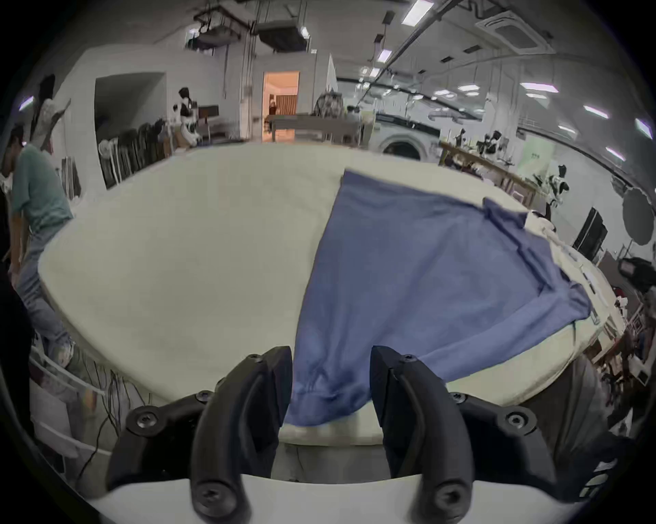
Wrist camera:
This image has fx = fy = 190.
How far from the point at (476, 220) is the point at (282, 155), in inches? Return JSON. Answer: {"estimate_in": 25.1}
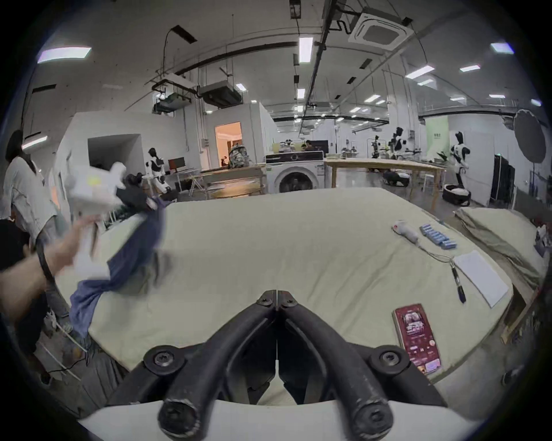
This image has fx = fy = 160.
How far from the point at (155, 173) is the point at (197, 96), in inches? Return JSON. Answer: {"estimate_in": 143.7}
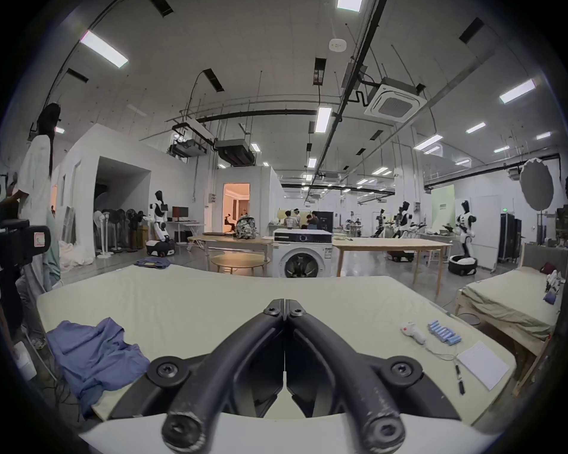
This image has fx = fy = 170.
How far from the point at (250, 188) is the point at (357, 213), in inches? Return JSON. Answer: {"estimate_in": 205.4}
